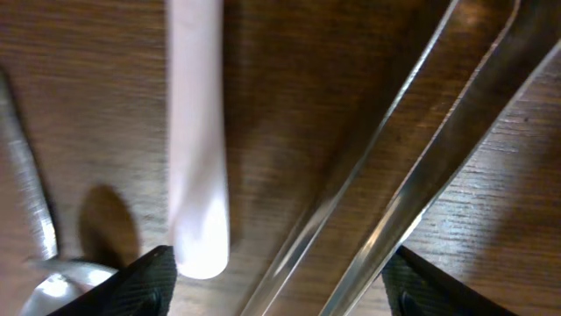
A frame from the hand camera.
1. If someone meant to list the metal utensil near (349,161) and the spoon near (59,290) from left to right but mistakenly went right to left, which would they name first, the metal utensil near (349,161) or the spoon near (59,290)?
the metal utensil
2. If a sensor reports each object's distance from the lens in meters, which reading would be higher, the metal utensil near (349,161) or the spoon near (59,290)?
the spoon
3. Would the horizontal pixel coordinate of the centre be larger than that of the spoon near (59,290)?
yes
4. If I exchange the positions of the metal utensil near (349,161) and the white plastic utensil near (197,215), which way does the metal utensil near (349,161) travel in this photo, left or right?
left
5. Which is nearer to bumping into the bottom border of the picture: the white plastic utensil near (197,215) or the metal utensil near (349,161)?
the white plastic utensil
6. Which has less clearance from the photo's bottom edge, the white plastic utensil near (197,215) or the metal utensil near (349,161)?
the white plastic utensil
